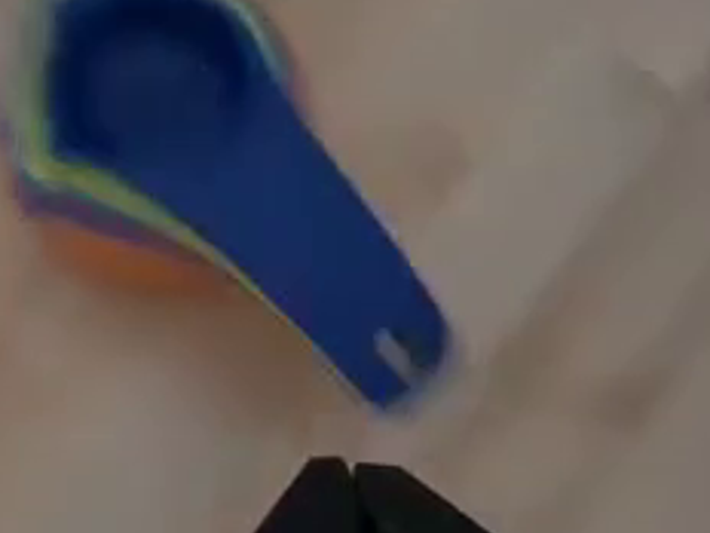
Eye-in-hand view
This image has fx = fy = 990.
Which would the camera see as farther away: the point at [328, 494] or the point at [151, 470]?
It's the point at [151, 470].

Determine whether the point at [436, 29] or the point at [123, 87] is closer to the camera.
It's the point at [123, 87].

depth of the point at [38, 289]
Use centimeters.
I'd estimate 28.8 centimetres.

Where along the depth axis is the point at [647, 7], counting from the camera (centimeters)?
Estimated at 36.5 centimetres.

